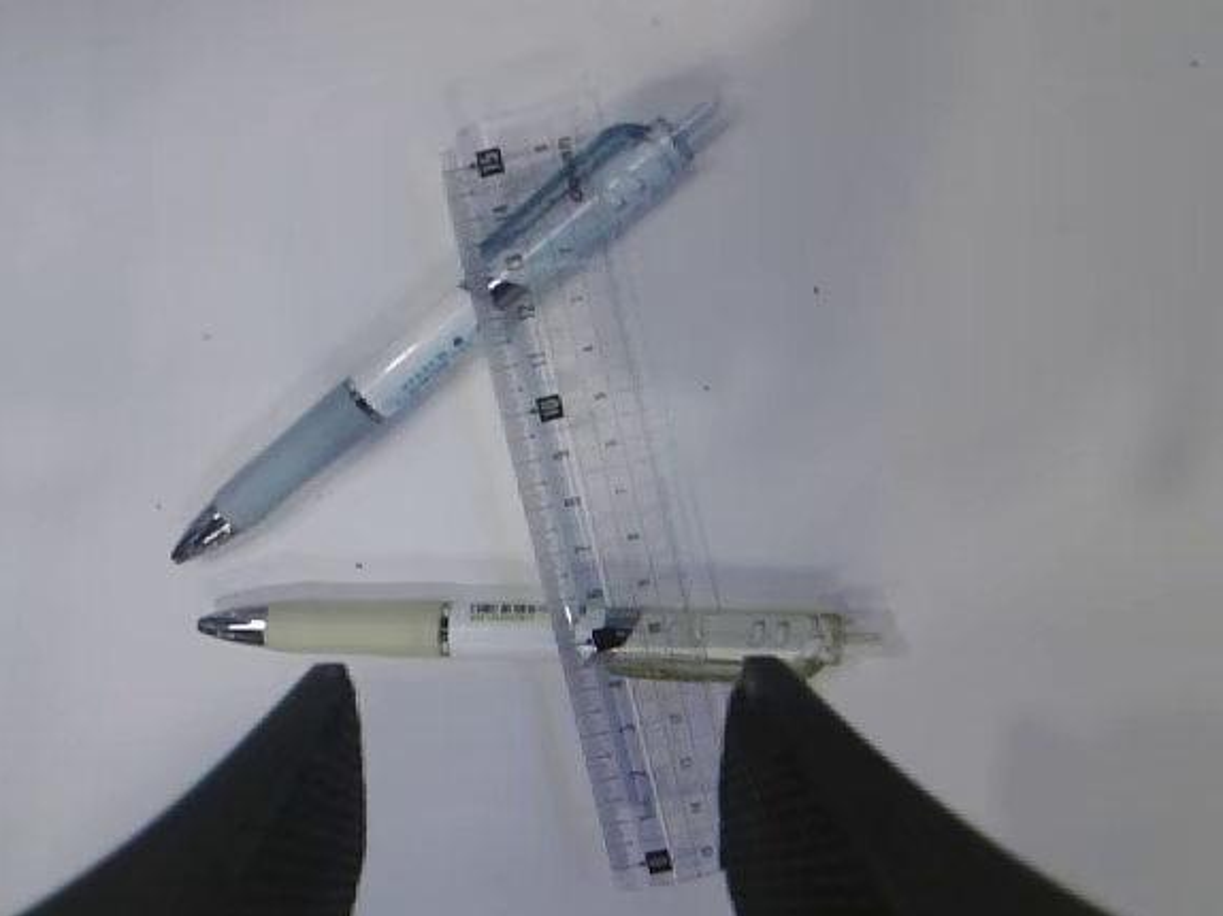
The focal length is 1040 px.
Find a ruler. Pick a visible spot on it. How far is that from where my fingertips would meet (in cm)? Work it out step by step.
Where the fingertips would meet: pixel (535, 690), depth ≈ 12.1 cm
Ruler: pixel (586, 431), depth ≈ 22.5 cm
Ahead = object depth − fingertip depth = 22.5 − 12.1 = 10.4 cm
Right of the fingertips ≈ 1.0 cm
Down from the fingertips ≈ -3.4 cm
Total distance = √(ahead² + right² + down²) = √(10.4² + 1.0² + (-3.4)²) = 11.0 cm
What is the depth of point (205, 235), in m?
0.225
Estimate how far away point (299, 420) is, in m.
0.222
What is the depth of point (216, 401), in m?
0.230
